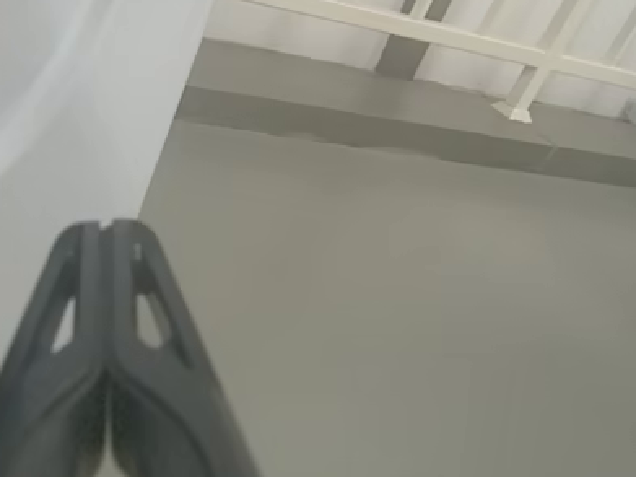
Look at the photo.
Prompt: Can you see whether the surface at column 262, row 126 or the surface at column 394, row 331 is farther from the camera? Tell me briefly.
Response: The surface at column 262, row 126, it's more distant.

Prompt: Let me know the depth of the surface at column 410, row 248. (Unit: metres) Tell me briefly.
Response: The depth is 1.22 m.

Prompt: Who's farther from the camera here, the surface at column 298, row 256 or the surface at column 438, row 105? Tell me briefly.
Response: The surface at column 438, row 105 is the farther one.

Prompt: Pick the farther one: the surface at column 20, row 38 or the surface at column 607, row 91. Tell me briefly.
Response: The surface at column 607, row 91 is the farther one.

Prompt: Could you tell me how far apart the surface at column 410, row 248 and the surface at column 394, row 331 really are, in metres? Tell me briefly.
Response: Around 0.21 m, point to point.

